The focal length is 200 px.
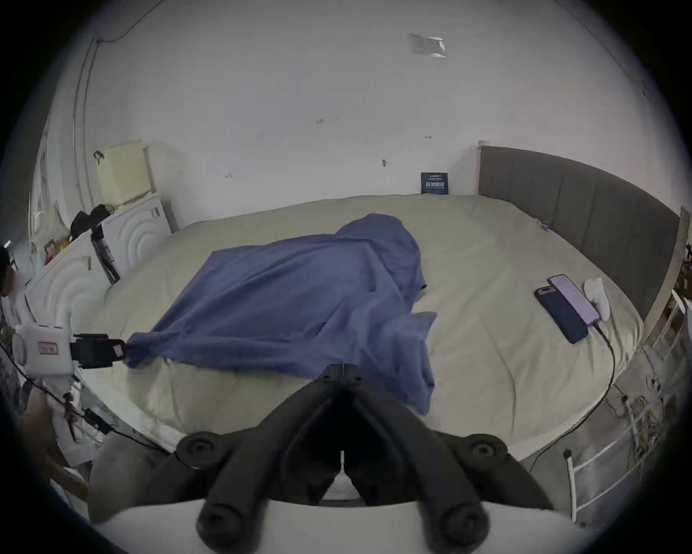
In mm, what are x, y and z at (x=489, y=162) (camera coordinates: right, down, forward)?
(780, -627, 818)

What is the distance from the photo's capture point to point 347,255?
17.79 inches

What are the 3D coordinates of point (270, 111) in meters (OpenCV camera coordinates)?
(-0.439, -0.960, 0.874)

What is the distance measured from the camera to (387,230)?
0.545 m

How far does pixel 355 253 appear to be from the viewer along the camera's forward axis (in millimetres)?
458

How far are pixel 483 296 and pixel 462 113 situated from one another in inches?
46.97

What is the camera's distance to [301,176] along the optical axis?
3.611 feet

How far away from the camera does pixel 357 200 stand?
1.023 meters

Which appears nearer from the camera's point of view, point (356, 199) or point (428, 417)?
point (428, 417)

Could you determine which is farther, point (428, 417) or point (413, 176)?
point (413, 176)

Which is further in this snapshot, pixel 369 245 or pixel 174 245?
pixel 174 245

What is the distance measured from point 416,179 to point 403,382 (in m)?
1.183

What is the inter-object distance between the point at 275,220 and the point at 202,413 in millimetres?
819

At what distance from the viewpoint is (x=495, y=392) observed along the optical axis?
193mm

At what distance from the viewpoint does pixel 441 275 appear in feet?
1.309

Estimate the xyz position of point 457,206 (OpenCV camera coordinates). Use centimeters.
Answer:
(49.5, -31.6, 78.7)

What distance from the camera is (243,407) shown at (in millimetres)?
208

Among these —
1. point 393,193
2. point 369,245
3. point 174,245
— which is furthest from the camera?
point 393,193

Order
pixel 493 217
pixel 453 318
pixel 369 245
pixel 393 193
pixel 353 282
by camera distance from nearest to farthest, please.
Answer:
pixel 453 318
pixel 353 282
pixel 369 245
pixel 493 217
pixel 393 193

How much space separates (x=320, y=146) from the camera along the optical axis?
3.303 ft

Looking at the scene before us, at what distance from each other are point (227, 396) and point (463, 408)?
0.307 meters

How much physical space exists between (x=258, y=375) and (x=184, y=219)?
5.358ft

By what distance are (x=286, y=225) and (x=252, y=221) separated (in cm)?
27.7
